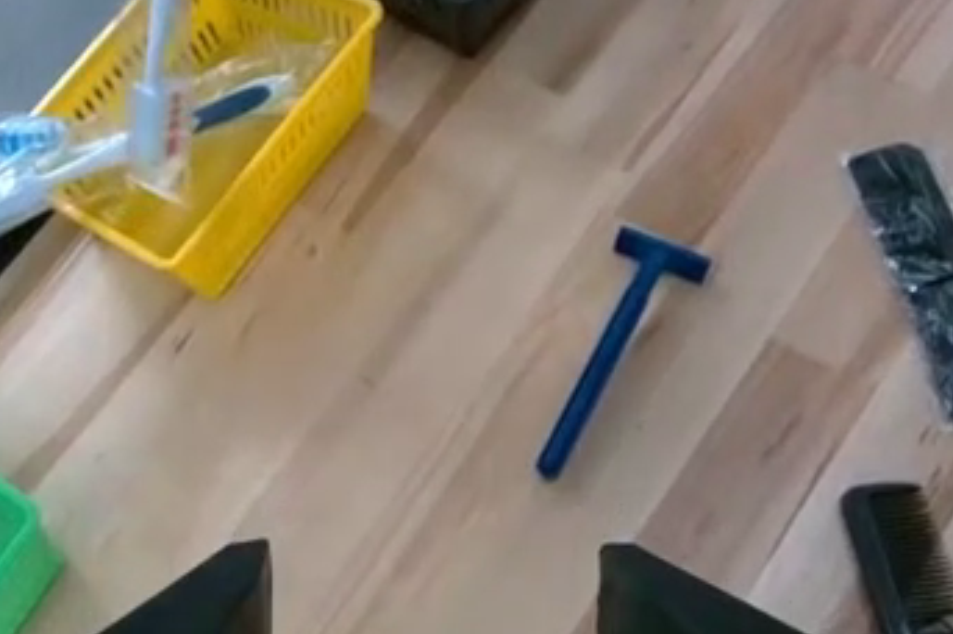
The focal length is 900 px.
In photo terms, if a rope tied to the black comb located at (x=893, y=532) is pulled leftwards, does the black comb move toward the centre or away from the centre?
toward the centre

Does dragging the black comb rightward take it away from the middle of the image?
yes

